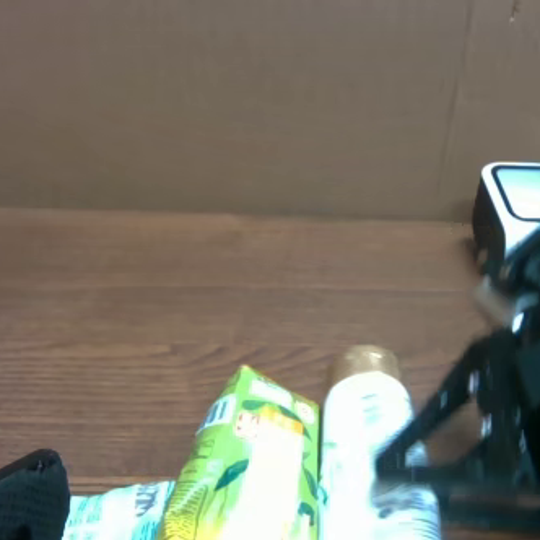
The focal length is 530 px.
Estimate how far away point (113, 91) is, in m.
0.56
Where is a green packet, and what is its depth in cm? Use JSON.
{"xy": [238, 537], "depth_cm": 22.2}
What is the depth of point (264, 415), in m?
0.27
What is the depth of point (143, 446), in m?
0.31
